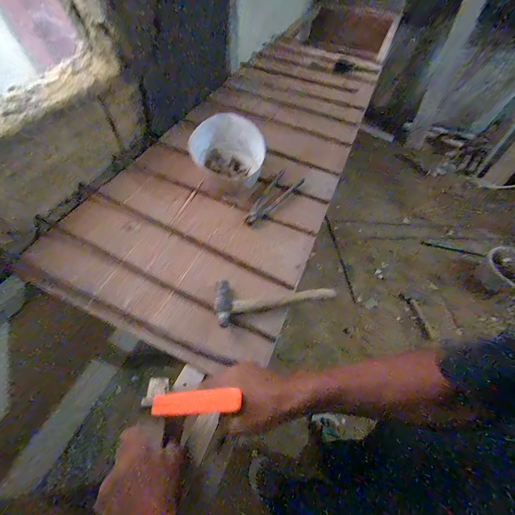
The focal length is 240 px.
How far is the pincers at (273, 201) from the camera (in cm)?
62.5
